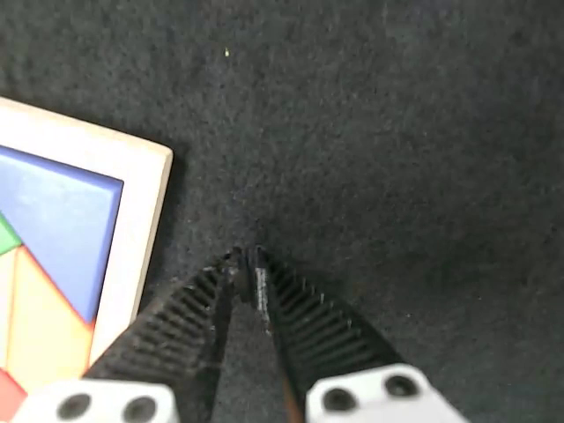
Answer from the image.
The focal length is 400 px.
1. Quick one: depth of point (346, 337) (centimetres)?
Approximately 9.1 centimetres
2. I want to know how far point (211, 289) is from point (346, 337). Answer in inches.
Approximately 1.5 inches
